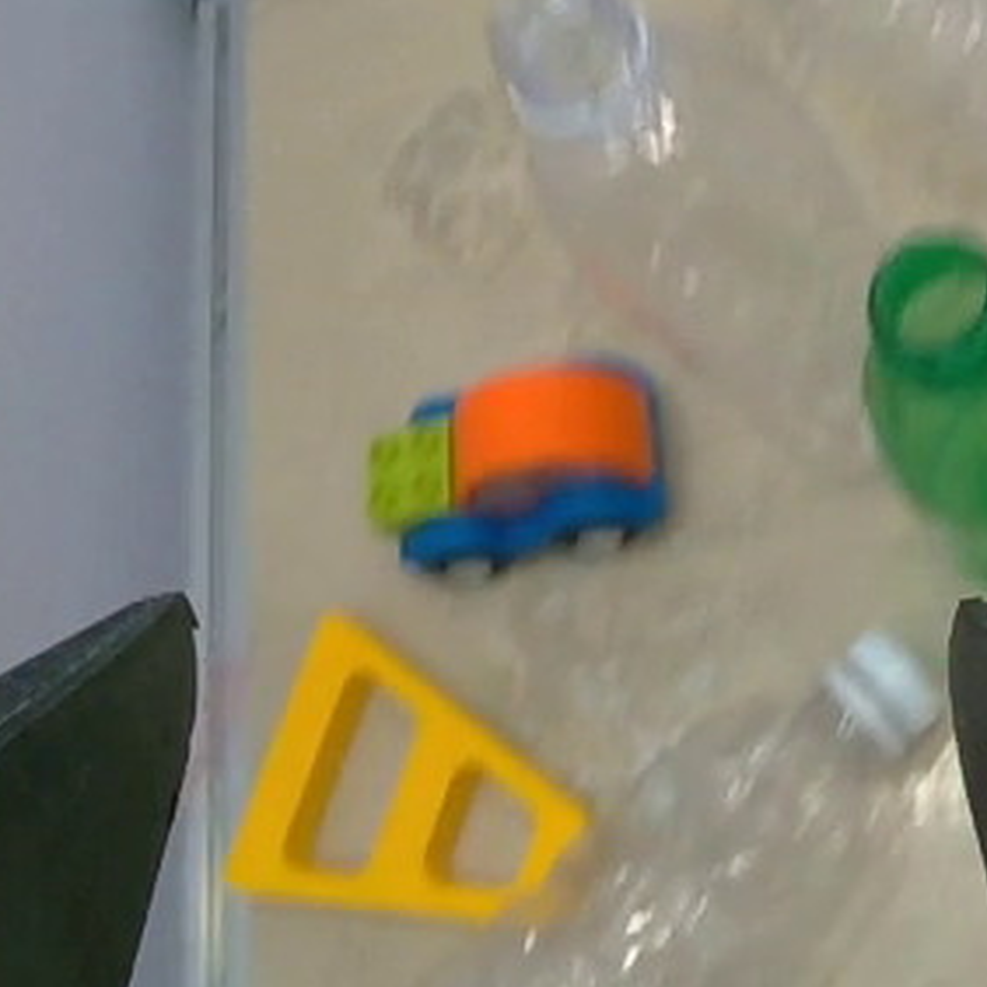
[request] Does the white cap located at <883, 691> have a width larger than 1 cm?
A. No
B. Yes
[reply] B.
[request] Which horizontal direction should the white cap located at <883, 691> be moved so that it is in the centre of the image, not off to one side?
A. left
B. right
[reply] A.
